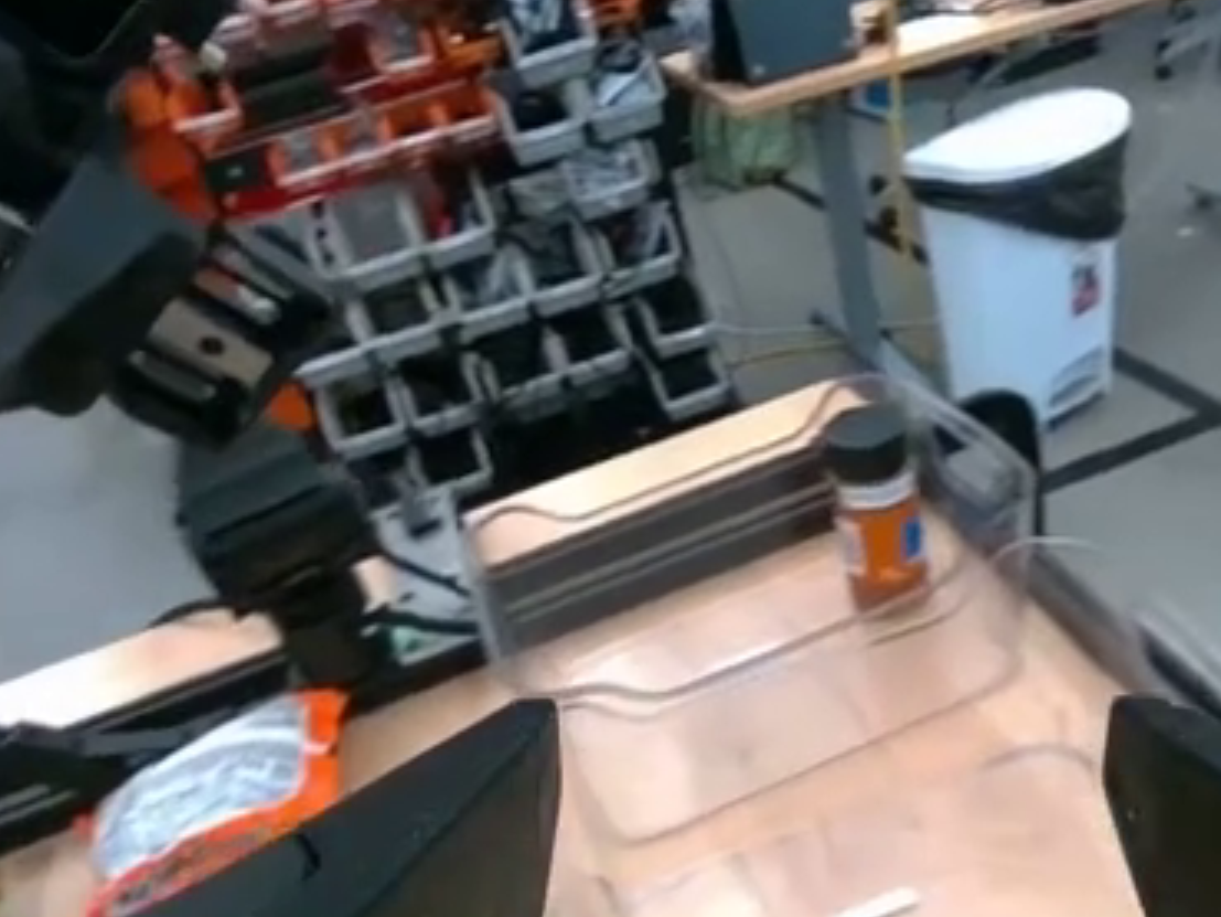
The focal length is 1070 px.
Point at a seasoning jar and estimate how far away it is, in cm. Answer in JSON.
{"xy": [865, 435], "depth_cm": 55.1}
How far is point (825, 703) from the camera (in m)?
0.55
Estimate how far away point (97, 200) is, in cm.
22.3
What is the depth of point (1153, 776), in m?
0.10
